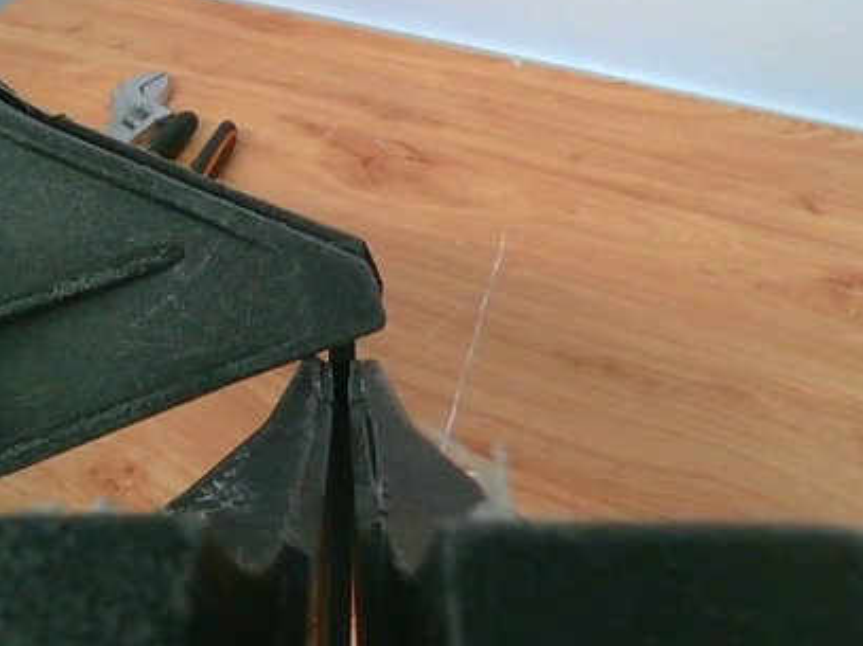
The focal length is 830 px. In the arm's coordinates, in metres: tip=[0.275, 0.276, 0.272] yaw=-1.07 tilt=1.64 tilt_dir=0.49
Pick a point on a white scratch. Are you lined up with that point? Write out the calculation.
White scratch: at (497, 265)
Going straight down, the gripper lands at: (312, 378)
Error right in the image ≈ 0.075 m
Error up in the image ≈ 0.266 m
Image right, in the arm's axes = (cos(yaw), sin(yaw)) = (cos(-1.07), sin(-1.07)) = (0.480, -0.877)
Image up, in the arm's axes = (-sin(yaw), cos(yaw)) = (0.877, 0.480)
Move = error right × image right + error up × image up = 0.075 × (0.480, -0.877) + 0.266 × (0.877, 0.480) = (0.269, 0.062) m
New position = tip + move = (0.275, 0.276) + (0.269, 0.062) = (0.544, 0.338) m
Length of the move = √(0.269² + 0.062²) = 0.276 m
Lined up (within 0.02 m)? 0.276 ≥ 0.02, so no
